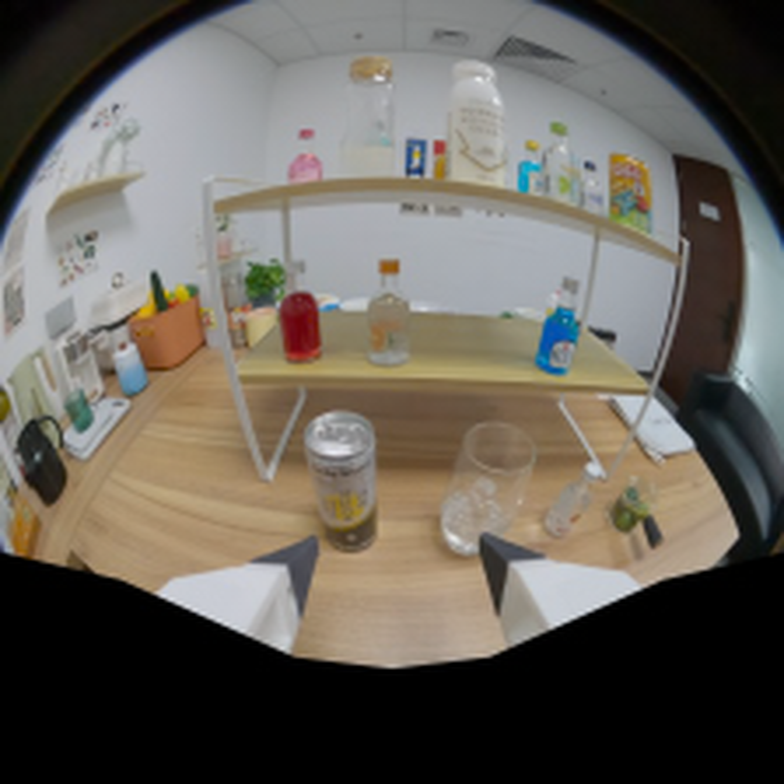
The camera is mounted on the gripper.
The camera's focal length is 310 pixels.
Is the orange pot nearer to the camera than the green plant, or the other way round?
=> The orange pot.
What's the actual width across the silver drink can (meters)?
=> 0.047 m.
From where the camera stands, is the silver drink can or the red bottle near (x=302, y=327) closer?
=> The silver drink can.
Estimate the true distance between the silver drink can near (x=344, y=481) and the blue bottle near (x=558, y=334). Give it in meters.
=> 0.236 m.
